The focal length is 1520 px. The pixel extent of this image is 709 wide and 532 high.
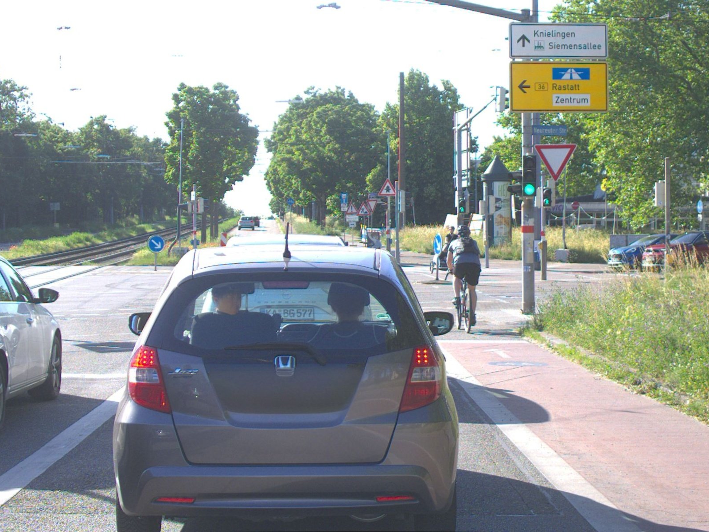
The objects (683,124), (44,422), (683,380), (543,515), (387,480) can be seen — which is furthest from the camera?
(683,124)

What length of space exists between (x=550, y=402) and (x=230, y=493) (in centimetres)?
805

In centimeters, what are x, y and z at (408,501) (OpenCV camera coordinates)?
(25, 106, 687)

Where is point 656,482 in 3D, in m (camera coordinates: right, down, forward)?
(1.97, 1.40, 9.90)

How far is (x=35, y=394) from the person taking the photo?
1296cm

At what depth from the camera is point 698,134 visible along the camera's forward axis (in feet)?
243

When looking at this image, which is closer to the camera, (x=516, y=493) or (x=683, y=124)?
(x=516, y=493)

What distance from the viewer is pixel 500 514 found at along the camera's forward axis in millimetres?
8656

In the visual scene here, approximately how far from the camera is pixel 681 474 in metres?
10.2

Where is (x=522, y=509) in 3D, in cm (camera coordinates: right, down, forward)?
(98, 141, 885)

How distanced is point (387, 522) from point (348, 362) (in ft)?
5.22

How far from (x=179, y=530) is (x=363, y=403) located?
113 centimetres

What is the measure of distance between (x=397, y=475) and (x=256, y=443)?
65 centimetres

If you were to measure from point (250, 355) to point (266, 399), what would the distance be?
1658 mm

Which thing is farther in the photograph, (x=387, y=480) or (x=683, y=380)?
(x=683, y=380)

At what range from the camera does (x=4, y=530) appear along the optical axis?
803 cm

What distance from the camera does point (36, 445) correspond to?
11.4m

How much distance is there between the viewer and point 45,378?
13287 mm

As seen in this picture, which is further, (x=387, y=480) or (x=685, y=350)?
(x=685, y=350)

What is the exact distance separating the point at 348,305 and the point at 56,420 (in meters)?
5.39

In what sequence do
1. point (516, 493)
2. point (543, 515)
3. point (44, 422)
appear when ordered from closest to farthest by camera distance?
point (543, 515) → point (516, 493) → point (44, 422)

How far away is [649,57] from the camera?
7475 centimetres

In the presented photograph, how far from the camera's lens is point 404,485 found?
22.6 ft
